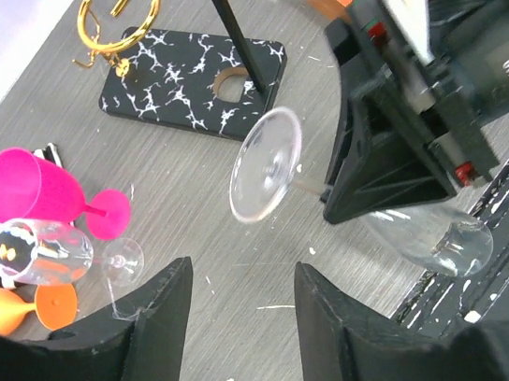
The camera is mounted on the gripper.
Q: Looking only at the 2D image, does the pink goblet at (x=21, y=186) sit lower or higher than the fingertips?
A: Higher.
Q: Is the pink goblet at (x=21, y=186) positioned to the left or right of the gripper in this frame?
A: Left.
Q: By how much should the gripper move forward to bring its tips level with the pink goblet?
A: 21.7 centimeters.
